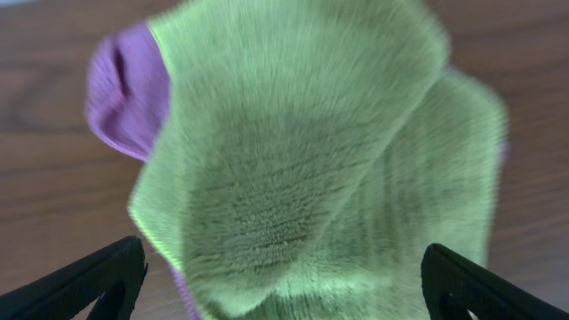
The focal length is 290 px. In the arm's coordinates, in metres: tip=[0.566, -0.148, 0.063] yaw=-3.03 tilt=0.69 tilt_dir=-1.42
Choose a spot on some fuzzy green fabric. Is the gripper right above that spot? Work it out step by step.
Fuzzy green fabric: pixel (289, 201)
Going straight down, the gripper lands at: (284, 255)
Offset right in the picture ~ 0.002 m
Offset up in the picture ~ 0.026 m
Picture right, in the arm's axes = (cos(yaw), sin(yaw)) = (cos(-3.03), sin(-3.03)) = (-0.994, -0.111)
Picture up, in the arm's axes = (-sin(yaw), cos(yaw)) = (0.111, -0.994)
Move = offset right * picture right + offset up * picture up = 0.002 * (-0.994, -0.111) + 0.026 * (0.111, -0.994) = (0.001, -0.026) m
Goal = tip + move = (0.566, -0.148) + (0.001, -0.026) = (0.567, -0.174) m
Length of the move = sqrt(0.001**2 + (-0.026)**2) = 0.026 m
Lined up (within 0.02 m)? 0.026 >= 0.02, so no
